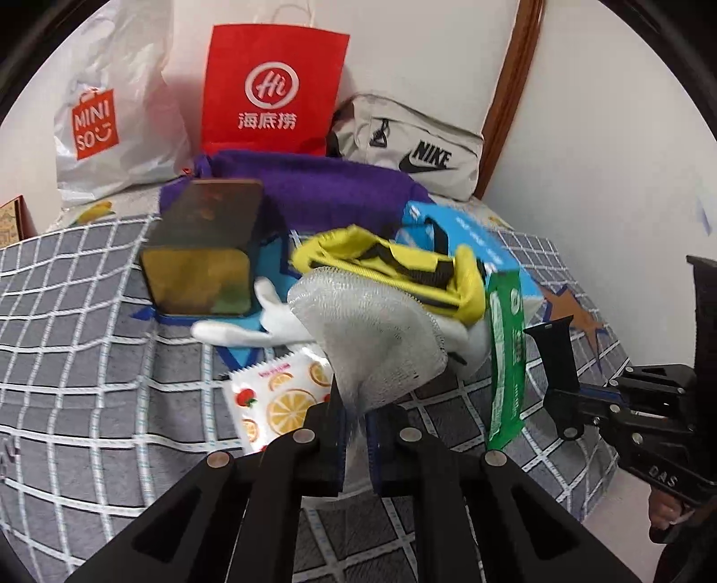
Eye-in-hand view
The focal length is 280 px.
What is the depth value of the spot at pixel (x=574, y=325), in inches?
That's 11.4 inches.
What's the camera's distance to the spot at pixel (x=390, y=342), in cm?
Its depth is about 9.0 centimeters.
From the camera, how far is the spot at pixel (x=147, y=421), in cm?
I'd say 11.0 centimeters.
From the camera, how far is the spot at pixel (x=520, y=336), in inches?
Maybe 6.7 inches.
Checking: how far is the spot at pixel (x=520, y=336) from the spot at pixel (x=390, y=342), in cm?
Somewhere around 13.5 centimeters.
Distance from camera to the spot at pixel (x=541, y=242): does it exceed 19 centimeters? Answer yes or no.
yes
